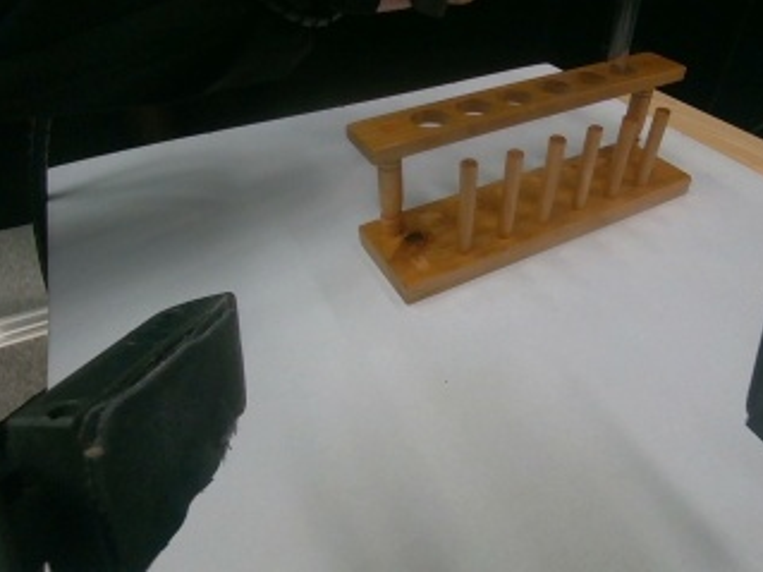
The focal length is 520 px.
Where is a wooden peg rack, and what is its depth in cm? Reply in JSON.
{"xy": [436, 242], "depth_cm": 32.3}
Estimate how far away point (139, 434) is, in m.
0.062
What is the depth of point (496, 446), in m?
0.236
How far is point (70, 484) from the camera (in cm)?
5.5
